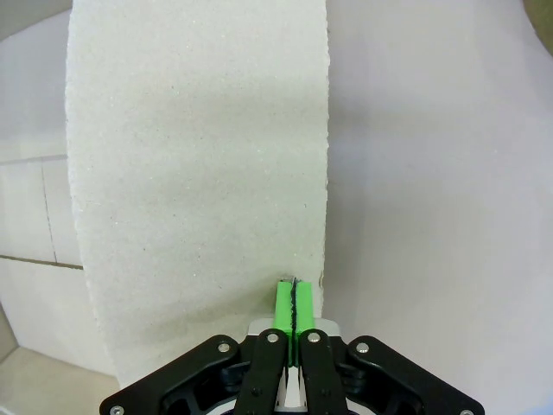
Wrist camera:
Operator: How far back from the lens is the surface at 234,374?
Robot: 9.5cm
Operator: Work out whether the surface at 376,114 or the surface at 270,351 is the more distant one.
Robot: the surface at 376,114
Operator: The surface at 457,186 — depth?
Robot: 19.1cm
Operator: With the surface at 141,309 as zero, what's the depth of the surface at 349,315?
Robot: 9.5cm
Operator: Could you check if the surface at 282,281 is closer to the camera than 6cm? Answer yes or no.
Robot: no
